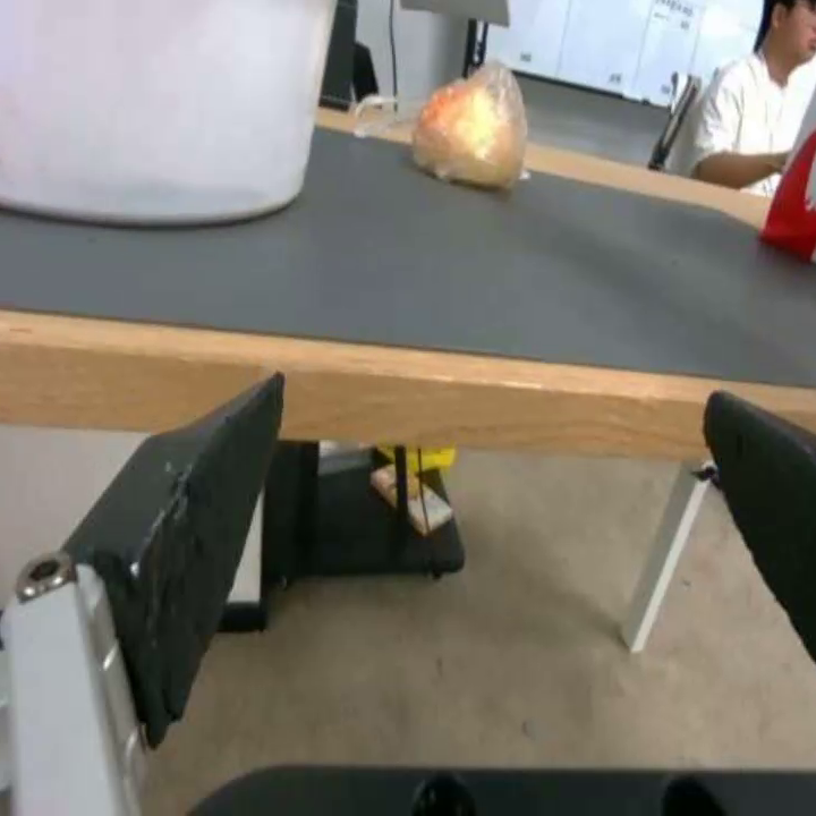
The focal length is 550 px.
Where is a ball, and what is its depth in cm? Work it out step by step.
Position in the image: (472, 127)
Opposite edges: (414, 126), (526, 126)
Size in the image = 526 - 414 = 112 px
Actual size ≈ 9.4 cm
Depth = focal length · actual size / size in the image = 550 · 9.4 / 112 = 46.2 cm
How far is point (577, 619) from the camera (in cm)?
126.4
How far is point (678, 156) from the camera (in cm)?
220.0
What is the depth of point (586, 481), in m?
1.682
